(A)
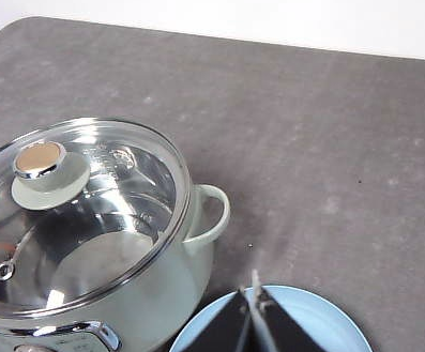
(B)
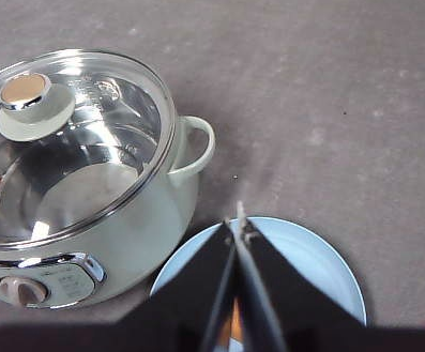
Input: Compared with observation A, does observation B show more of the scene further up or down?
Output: Down.
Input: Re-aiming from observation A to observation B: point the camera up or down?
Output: Down.
